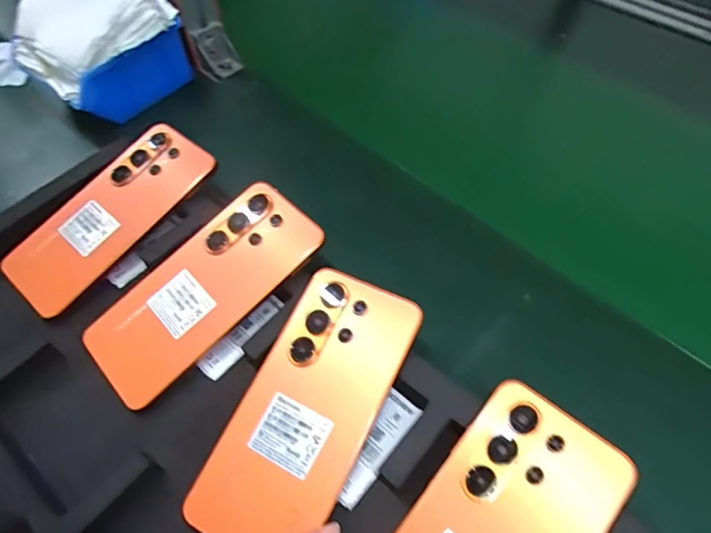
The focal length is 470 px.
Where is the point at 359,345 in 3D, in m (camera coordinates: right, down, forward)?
(0.003, 0.049, 0.292)

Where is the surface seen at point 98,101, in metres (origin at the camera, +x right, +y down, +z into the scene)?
(-0.246, -0.158, 0.458)

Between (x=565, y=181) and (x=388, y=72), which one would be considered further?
(x=565, y=181)

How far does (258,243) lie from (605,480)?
0.253m

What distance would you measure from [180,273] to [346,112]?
1.334m

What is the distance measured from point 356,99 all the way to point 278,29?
1.222 ft

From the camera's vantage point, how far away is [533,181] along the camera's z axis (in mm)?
1686

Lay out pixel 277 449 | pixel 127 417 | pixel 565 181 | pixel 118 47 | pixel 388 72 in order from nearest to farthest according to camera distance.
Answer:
pixel 277 449 < pixel 127 417 < pixel 118 47 < pixel 388 72 < pixel 565 181

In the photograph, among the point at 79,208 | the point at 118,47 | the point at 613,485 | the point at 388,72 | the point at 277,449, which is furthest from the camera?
the point at 388,72

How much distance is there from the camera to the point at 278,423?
0.914 ft

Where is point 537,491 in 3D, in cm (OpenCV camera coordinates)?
(9.4, 11.6, 24.2)

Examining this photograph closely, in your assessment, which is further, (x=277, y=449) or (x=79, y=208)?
(x=79, y=208)

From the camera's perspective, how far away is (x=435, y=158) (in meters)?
1.806

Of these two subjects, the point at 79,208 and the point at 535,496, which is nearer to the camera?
the point at 535,496

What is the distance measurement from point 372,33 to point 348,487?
4.507ft

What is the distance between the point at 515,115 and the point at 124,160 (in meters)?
1.438

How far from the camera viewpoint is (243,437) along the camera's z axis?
0.909 feet

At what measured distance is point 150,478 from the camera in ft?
0.883

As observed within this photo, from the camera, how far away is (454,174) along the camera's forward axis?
1.813 m

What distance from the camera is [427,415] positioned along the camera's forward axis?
0.902ft

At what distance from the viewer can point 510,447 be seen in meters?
0.251

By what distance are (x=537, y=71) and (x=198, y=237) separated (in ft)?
4.584

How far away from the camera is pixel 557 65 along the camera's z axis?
1351mm
